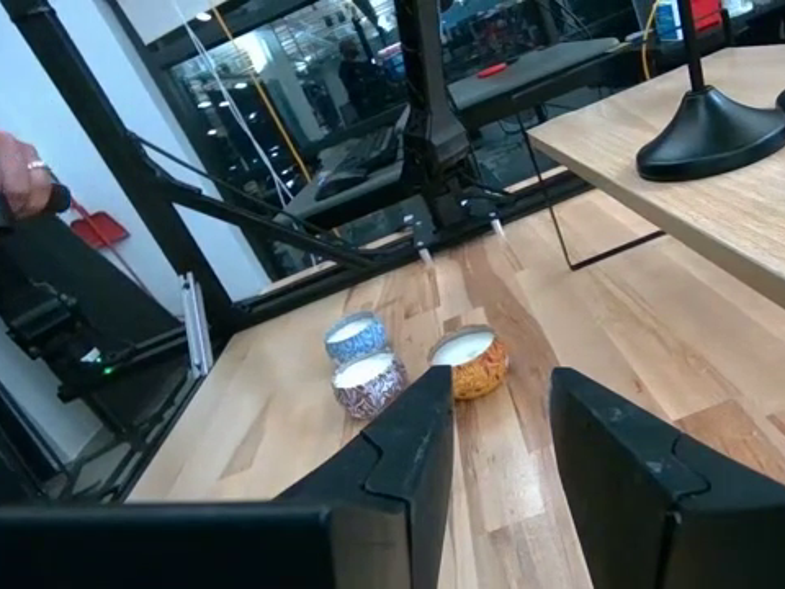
**how much to nudge the hand left or right for the patterned candle bowl at 470,350**
left 0.4 centimeters

**Guess how far the patterned candle bowl at 470,350 is from the lens.**
about 41.1 centimeters

